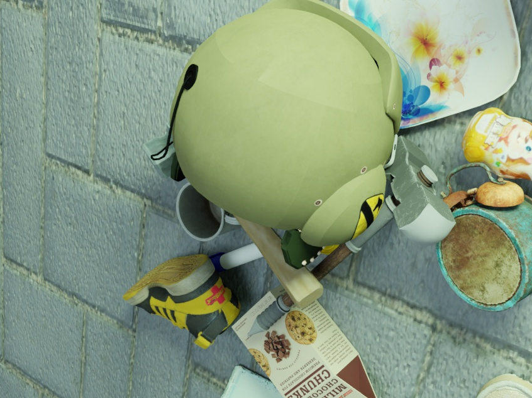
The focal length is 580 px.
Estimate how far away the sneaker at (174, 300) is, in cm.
87.7
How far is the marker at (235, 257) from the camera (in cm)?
83.6
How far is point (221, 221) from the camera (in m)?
0.685
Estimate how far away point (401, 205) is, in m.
0.663
